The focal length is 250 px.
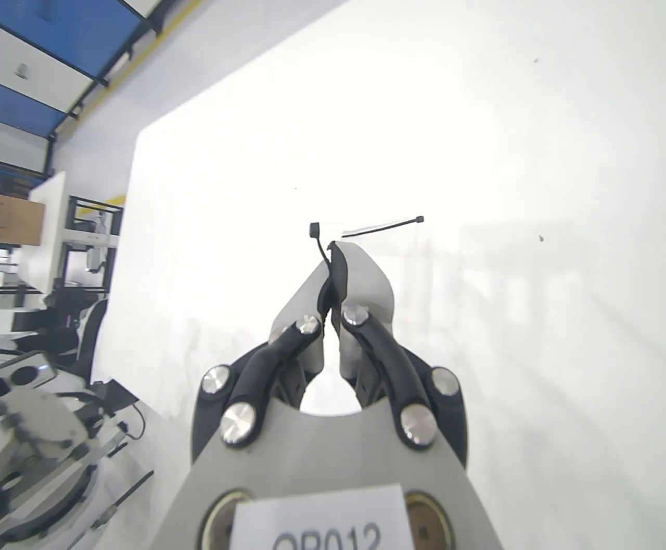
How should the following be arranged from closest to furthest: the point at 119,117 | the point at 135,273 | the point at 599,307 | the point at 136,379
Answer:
the point at 599,307 → the point at 136,379 → the point at 135,273 → the point at 119,117

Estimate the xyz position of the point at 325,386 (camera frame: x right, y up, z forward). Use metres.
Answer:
(-0.011, -0.125, 0.240)

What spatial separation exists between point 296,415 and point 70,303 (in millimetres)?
2607

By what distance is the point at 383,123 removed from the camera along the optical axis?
0.238 metres

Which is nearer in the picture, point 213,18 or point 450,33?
point 450,33

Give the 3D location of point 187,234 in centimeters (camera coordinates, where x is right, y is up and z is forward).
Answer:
(-26.0, 5.0, 40.7)

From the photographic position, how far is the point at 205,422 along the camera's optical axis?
62 millimetres

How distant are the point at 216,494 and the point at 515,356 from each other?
7.69 inches

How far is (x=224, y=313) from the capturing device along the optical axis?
335 millimetres

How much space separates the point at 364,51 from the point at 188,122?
0.379 m

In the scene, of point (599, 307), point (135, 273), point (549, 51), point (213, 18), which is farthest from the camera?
point (213, 18)

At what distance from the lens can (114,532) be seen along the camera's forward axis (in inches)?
69.37

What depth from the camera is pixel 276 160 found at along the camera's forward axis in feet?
1.030

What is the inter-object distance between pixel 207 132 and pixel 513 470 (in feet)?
1.868

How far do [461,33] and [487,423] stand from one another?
1.049 feet

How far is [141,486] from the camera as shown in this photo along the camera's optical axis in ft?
5.178

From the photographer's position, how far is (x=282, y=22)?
1342mm

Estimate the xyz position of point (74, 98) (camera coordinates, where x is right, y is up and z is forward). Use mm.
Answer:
(-3213, 2012, 2797)

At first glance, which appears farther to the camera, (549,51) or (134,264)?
(134,264)

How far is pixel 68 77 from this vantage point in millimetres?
2554

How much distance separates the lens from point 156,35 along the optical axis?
2.107 m

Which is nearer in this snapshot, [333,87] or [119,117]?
[333,87]

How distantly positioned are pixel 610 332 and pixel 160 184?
2.197ft
